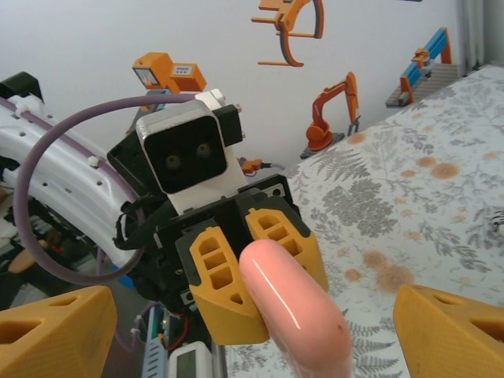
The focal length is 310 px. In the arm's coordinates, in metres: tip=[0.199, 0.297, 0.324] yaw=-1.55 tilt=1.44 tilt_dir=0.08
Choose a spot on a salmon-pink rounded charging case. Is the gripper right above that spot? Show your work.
Salmon-pink rounded charging case: at (307, 326)
Going straight down, the gripper lands at: (277, 332)
Error right in the picture ≈ 0.011 m
Error up in the picture ≈ -0.001 m
Picture right, in the arm's axes = (cos(yaw), sin(yaw)) = (cos(-1.55), sin(-1.55)) = (0.021, -1.000)
Picture up, in the arm's axes = (-sin(yaw), cos(yaw)) = (1.000, 0.021)
Move = error right · picture right + error up · picture up = 0.011 · (0.021, -1.000) + (-0.001) · (1.000, 0.021) = (-0.001, -0.011) m
New position = tip + move = (0.199, 0.297) + (-0.001, -0.011) = (0.198, 0.286) m
Distance to move = √((-0.001)² + (-0.011)²) = 0.011 m
Lined up (within 0.02 m)? 0.011 < 0.02, so yes
